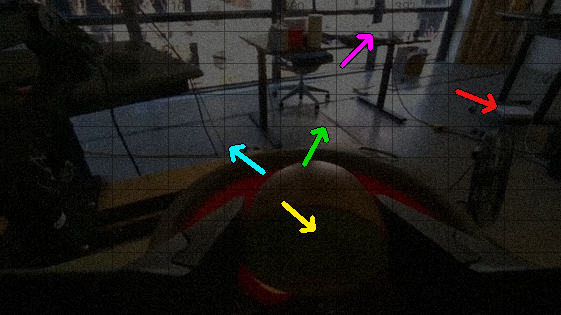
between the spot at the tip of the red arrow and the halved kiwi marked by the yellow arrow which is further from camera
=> spot at the tip of the red arrow
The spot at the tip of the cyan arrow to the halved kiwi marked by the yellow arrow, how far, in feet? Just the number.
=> 7.7
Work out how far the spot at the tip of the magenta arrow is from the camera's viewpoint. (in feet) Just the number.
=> 7.3
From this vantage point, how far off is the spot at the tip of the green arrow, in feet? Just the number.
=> 8.9
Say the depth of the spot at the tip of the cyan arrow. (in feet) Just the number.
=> 7.8
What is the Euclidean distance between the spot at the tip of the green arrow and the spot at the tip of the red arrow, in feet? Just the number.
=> 5.8
